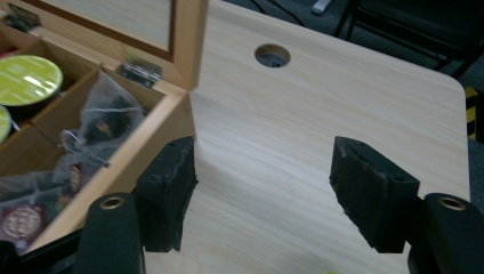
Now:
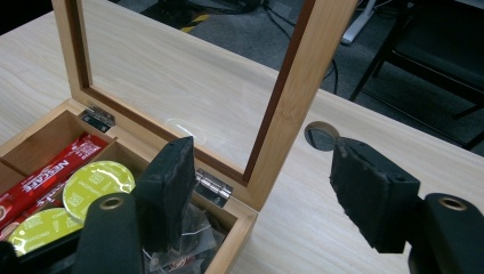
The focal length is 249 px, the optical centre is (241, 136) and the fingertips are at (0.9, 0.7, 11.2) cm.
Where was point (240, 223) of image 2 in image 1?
[168, 98]
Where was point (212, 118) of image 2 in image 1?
out of view
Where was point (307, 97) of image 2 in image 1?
out of view
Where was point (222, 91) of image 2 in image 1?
out of view
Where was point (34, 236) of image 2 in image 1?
out of view
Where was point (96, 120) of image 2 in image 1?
[20, 23]
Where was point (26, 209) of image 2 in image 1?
out of view
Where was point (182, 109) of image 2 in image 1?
out of view
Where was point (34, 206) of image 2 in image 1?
out of view
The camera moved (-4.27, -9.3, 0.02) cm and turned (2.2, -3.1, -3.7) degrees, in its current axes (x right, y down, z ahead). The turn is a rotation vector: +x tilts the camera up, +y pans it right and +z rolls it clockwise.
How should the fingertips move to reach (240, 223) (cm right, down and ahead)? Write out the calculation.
Match in image 1: (168, 98)
Lens distortion: small
Without the rotation = (168, 98) rotated by (-2.2, 3.1, 3.7) degrees = (185, 104)
Disparity in y = 104 - 223 = -119 px
Pixels from centre = 104 - 136 = -32 px
Depth = (focal length × move down - pixels from centre × move ahead) / disparity = (249 × (-9.3) - (-32) × 0.02) / (-119) = (-2315.7 - (-0.64)) / (-119) = -2315.06 / (-119) = 19.5 cm
Right of the camera = (x - centre x) × depth / focal length = (240 - 241) × 19.5 / 249 = -0.1 cm
Down from the camera = (y - centre y) × depth / focal length = (223 - 136) × 19.5 / 249 = 6.8 cm
From the fingertips = (right, down, depth) - fingertips = (-0.1, 6.8, 19.5) - (0.9, 0.7, 11.2) = (-1.0, 6.1, 8.3) cm
Is that point where the fingertips would close? no
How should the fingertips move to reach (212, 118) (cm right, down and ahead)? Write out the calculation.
Match in image 1: out of view, so can't triangulate
Depth by eye ≈ 19.7 cm
Right of the camera = (x - centre x) × depth / focal length = (212 - 241) × 19.7 / 249 = -2.3 cm
Down from the camera = (y - centre y) × depth / focal length = (118 - 136) × 19.7 / 249 = -1.4 cm
From the fingertips = (right, down, depth) - fingertips = (-2.3, -1.4, 19.7) - (0.9, 0.7, 11.2) = (-3.2, -2.1, 8.5) cm
Is that point where the fingertips would close? no
